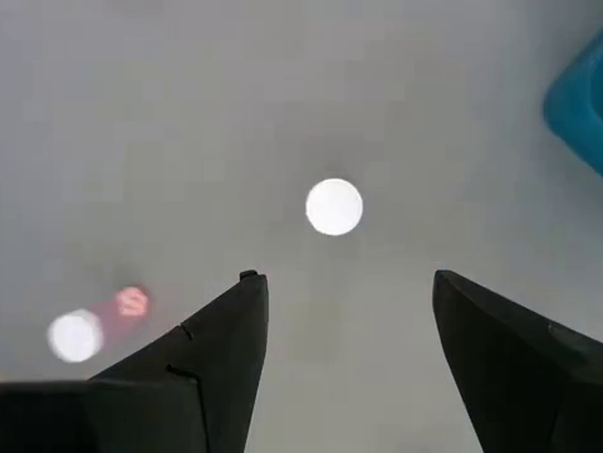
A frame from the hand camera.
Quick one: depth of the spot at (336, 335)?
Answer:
0.264 m, roughly.
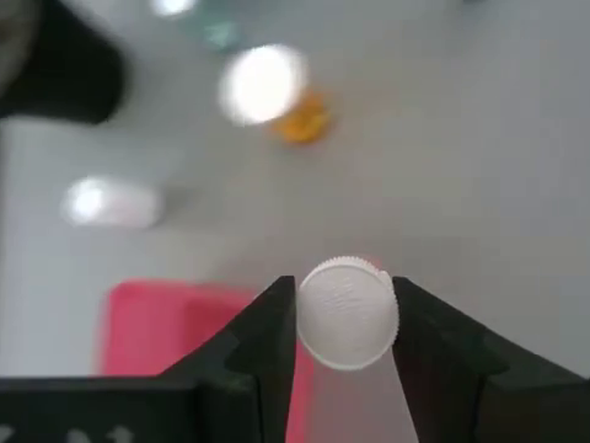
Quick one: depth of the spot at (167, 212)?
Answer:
0.325 m, roughly.
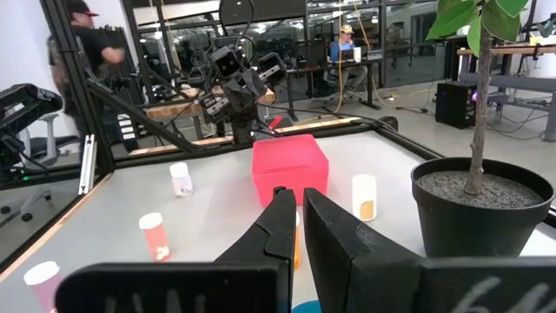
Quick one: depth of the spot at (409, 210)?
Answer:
0.419 m, roughly.
